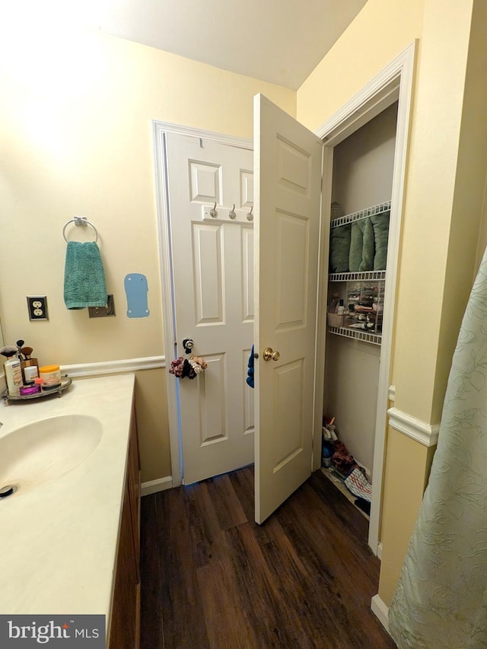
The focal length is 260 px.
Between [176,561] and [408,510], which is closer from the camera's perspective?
[408,510]

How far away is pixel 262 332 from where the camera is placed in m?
1.24

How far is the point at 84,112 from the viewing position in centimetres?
125

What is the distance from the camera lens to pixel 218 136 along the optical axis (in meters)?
1.48

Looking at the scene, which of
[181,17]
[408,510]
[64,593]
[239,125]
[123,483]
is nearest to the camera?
[64,593]

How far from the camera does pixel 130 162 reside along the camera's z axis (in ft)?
4.45

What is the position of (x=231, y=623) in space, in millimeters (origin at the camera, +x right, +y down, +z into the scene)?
(-46, 1159, 1025)

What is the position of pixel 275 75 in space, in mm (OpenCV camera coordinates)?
(186, -1428, 1519)

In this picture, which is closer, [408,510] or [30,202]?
[408,510]

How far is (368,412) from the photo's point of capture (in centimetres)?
170

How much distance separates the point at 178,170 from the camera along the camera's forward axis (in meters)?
1.41

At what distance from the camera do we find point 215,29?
1.22 metres

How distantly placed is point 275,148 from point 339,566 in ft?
6.34

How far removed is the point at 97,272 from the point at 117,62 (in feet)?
3.30

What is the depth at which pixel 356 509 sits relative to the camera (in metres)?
1.54

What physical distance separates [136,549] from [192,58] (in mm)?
2319

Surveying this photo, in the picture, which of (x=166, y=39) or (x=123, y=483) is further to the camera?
(x=166, y=39)

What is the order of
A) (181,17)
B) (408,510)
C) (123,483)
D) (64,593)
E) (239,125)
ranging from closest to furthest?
(64,593) < (123,483) < (408,510) < (181,17) < (239,125)

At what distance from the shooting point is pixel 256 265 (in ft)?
3.86

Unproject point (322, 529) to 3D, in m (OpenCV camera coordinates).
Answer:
(0.42, 1.10, 1.42)

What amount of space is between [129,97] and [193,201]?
0.55 meters

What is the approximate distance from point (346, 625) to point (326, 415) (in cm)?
117

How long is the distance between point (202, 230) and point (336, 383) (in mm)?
1427
